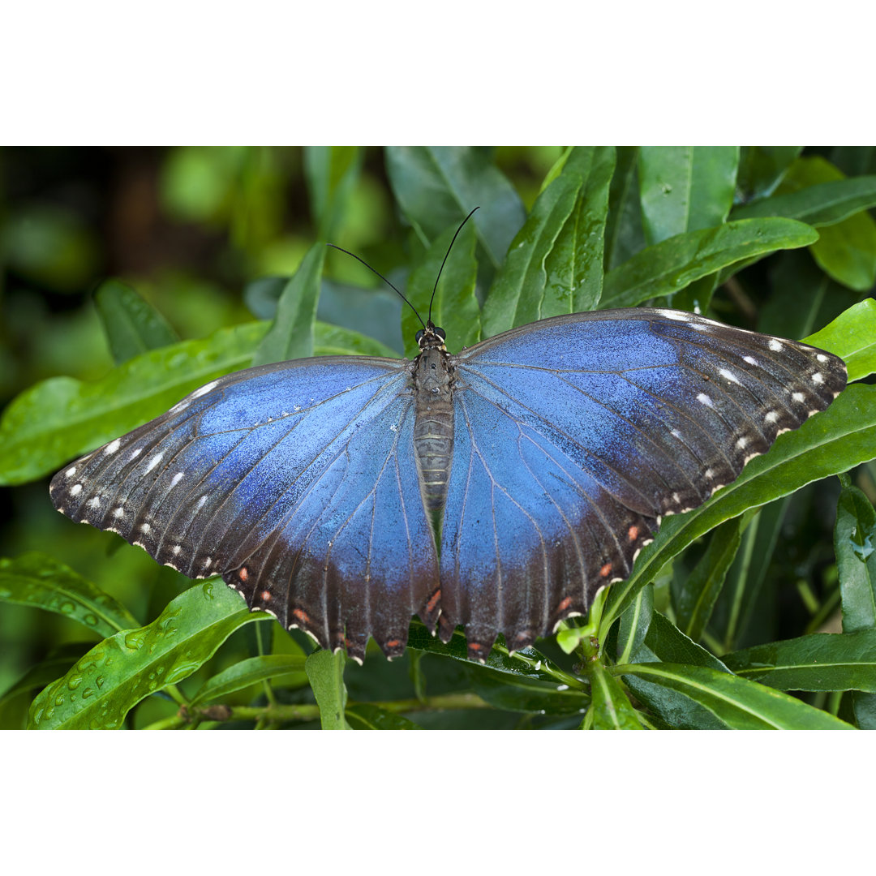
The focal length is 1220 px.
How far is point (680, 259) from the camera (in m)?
0.214
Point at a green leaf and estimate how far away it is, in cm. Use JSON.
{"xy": [722, 700], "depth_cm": 18.4}
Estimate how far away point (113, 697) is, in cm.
19.6
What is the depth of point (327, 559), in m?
0.206
